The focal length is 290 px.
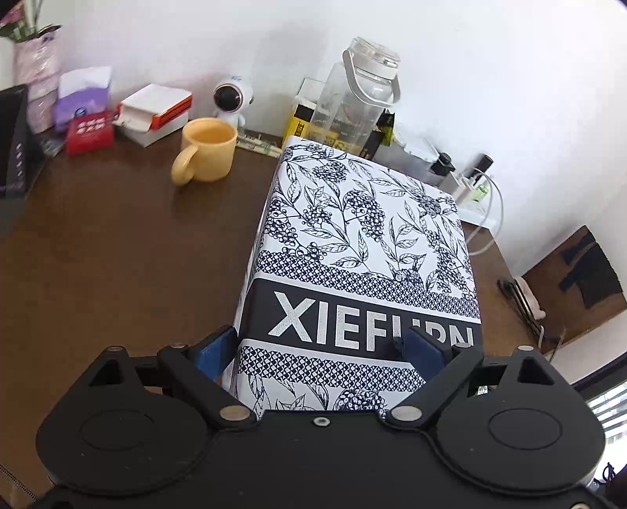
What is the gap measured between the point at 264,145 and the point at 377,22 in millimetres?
343

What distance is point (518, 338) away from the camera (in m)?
0.48

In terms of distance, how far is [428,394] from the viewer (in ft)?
0.22

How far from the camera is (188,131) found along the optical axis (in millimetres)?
398

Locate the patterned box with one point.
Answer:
(365, 243)

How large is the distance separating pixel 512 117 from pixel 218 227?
73.8cm

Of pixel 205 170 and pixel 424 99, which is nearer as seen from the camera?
pixel 205 170

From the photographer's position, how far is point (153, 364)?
0.08 meters

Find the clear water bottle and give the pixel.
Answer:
(353, 98)

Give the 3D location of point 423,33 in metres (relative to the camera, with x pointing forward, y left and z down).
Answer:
(0.429, -0.208, -0.455)

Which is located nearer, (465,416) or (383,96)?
(465,416)

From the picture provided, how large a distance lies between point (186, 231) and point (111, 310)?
0.499 feet

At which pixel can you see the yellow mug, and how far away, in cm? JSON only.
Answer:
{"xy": [208, 155], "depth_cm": 39.8}

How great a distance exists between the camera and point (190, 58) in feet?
1.44

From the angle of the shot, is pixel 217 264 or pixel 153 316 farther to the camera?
pixel 217 264

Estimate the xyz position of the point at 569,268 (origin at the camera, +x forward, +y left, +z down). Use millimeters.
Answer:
(817, -957, 36)

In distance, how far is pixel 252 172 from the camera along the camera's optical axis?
0.49 metres

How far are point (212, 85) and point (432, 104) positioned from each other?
1.575ft

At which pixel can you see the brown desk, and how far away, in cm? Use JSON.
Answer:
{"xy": [118, 255], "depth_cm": 31.0}

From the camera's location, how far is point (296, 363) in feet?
0.41

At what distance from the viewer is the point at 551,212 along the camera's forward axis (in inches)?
33.34
